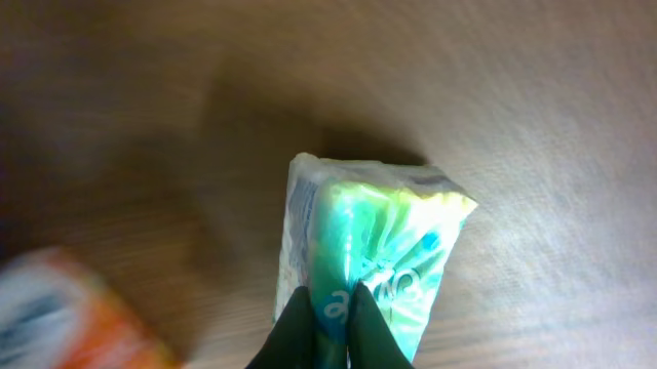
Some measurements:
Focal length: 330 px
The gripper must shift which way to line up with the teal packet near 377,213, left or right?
Right
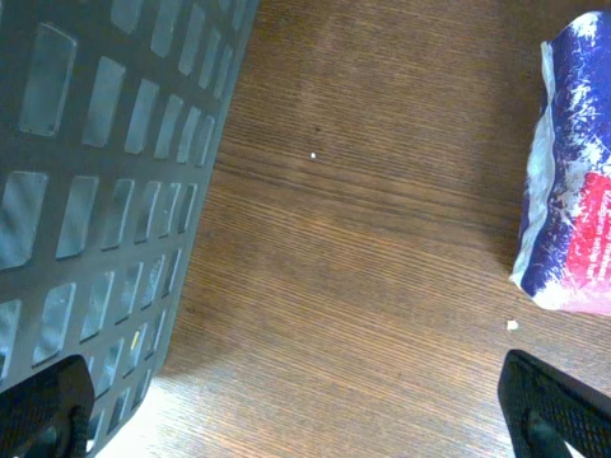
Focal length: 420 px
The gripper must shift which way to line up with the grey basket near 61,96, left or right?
Left
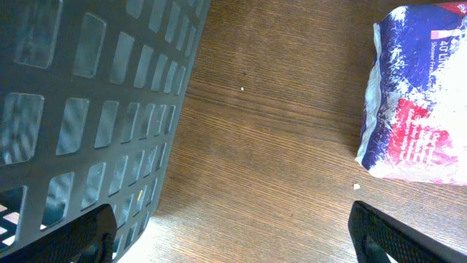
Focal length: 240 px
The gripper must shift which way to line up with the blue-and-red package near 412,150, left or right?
Right
